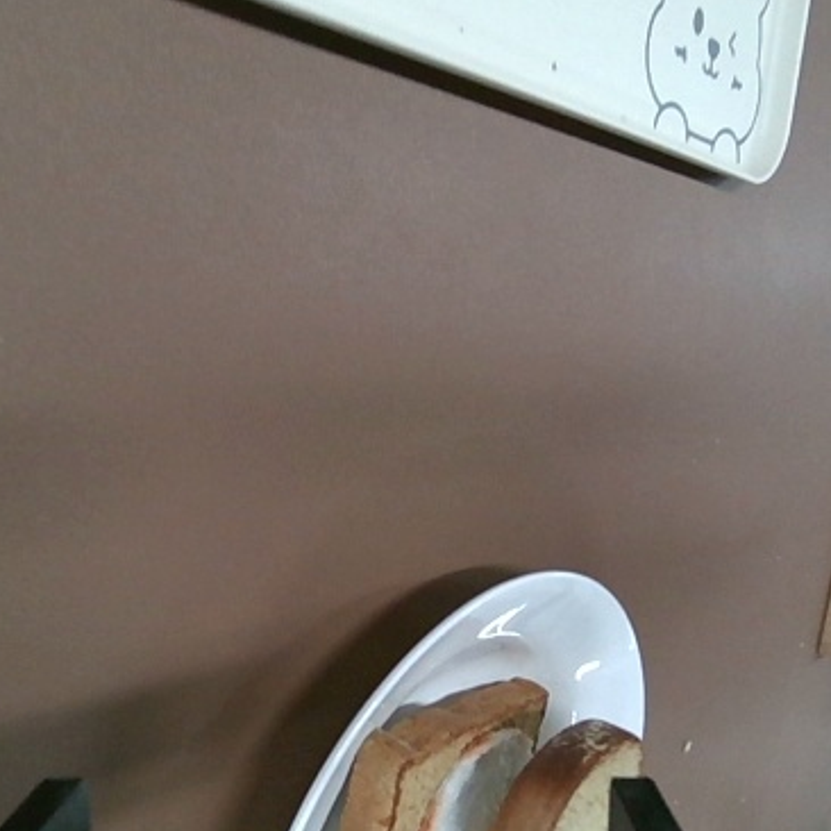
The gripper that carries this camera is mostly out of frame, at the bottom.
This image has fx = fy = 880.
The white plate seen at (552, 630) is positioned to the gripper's right.
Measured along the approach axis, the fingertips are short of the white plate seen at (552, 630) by 17.5 cm.
